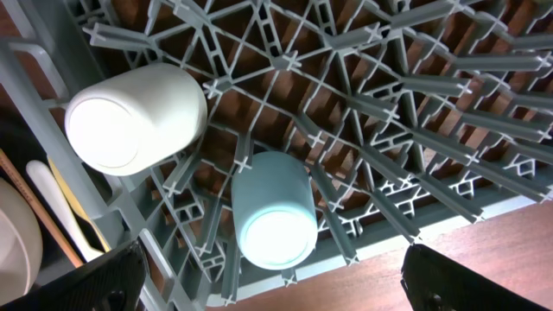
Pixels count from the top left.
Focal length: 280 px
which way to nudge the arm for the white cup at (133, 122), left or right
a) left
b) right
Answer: a)
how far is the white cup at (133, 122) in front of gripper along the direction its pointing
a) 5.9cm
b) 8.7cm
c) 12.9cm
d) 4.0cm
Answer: b)
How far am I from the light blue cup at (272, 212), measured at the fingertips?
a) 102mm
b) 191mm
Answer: a)
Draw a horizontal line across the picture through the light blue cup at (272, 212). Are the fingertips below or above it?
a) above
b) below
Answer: b)
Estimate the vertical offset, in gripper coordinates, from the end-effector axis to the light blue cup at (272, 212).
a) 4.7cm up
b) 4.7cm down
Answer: b)
